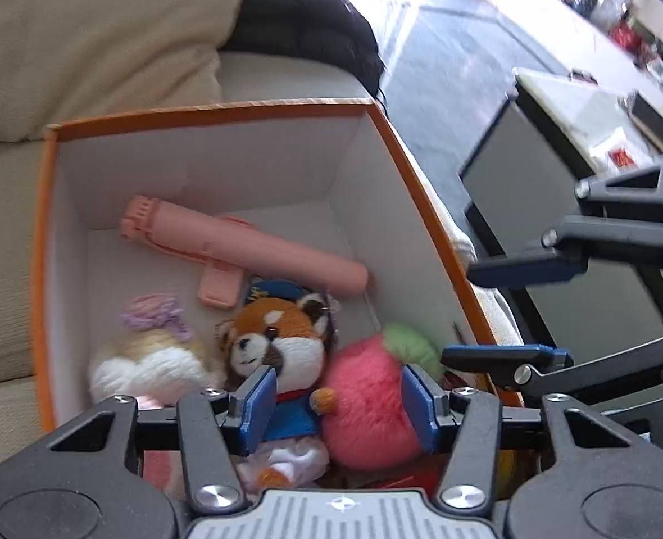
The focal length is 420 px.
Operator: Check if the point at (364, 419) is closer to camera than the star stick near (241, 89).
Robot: I can't see the star stick here.
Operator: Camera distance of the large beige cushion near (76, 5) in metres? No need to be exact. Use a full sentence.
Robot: The depth of the large beige cushion near (76, 5) is 0.33 meters.
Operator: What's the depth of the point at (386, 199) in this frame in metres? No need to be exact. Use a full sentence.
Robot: The z-distance from the camera to the point at (386, 199) is 0.30 meters.
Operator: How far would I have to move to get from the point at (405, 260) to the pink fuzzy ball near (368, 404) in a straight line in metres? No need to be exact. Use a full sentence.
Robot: The real-world distance between the point at (405, 260) and the pink fuzzy ball near (368, 404) is approximately 0.10 meters.
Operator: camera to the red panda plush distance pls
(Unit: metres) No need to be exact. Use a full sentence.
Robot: Looking through the camera, the red panda plush is about 0.24 meters away.
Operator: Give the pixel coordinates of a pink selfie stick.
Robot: (249, 248)
